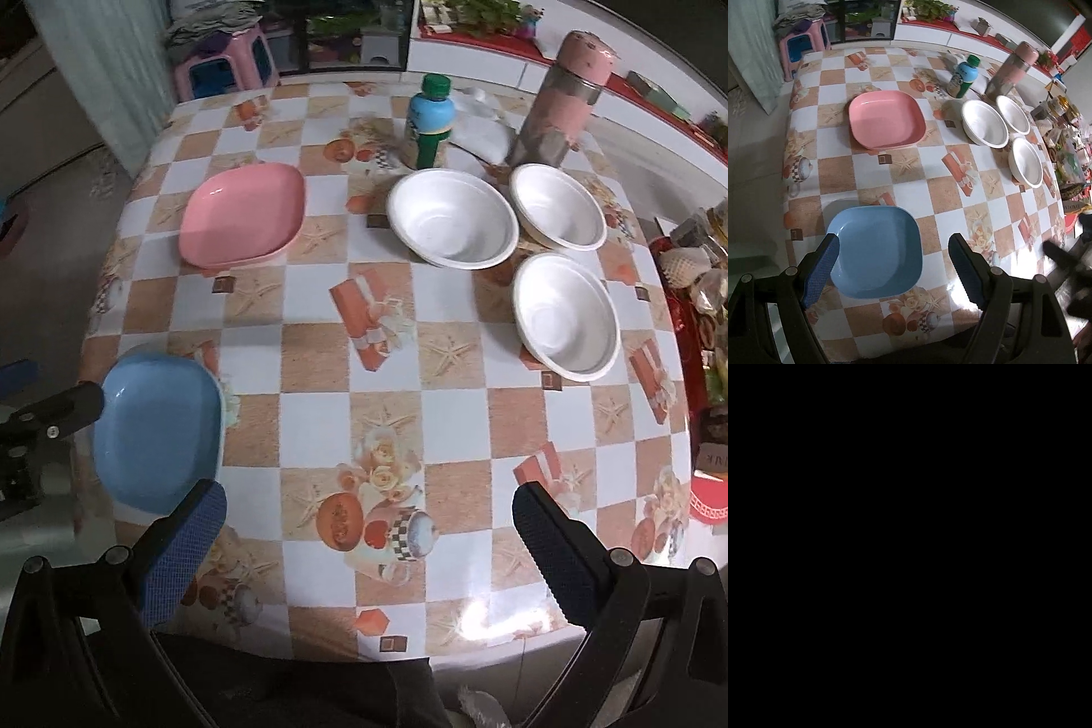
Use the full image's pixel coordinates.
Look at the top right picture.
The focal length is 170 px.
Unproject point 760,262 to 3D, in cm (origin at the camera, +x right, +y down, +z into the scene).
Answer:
(-67.6, 36.2, 49.5)

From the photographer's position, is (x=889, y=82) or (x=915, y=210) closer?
(x=915, y=210)

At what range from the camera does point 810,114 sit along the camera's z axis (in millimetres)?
284

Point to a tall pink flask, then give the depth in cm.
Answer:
[1012, 73], 32.8 cm

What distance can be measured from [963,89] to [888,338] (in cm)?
54.4

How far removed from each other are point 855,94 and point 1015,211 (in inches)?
17.47

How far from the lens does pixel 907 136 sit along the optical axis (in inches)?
12.73

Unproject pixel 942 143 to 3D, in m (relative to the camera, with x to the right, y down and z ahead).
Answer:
(0.066, -0.079, 0.341)

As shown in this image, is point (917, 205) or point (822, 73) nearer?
point (917, 205)

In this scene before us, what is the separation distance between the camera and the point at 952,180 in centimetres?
32.0

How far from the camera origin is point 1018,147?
0.372 meters

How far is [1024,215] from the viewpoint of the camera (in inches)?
13.66

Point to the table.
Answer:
[953,202]

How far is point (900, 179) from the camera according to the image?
0.972 feet

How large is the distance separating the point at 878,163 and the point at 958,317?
0.331 metres

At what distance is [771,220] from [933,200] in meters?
0.823

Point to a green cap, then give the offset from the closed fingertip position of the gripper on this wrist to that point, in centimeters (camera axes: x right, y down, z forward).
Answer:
(974, 60), offset (15.7, -30.5, 15.8)

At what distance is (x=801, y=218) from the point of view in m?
0.230

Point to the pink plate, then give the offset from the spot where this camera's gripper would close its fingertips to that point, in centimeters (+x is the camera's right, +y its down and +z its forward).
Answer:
[886,123], offset (-3.1, -15.6, 19.4)

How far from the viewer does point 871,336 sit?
0.653 feet

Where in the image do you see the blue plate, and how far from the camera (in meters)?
(876, 251), 0.244 meters

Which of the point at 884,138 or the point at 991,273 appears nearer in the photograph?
the point at 991,273
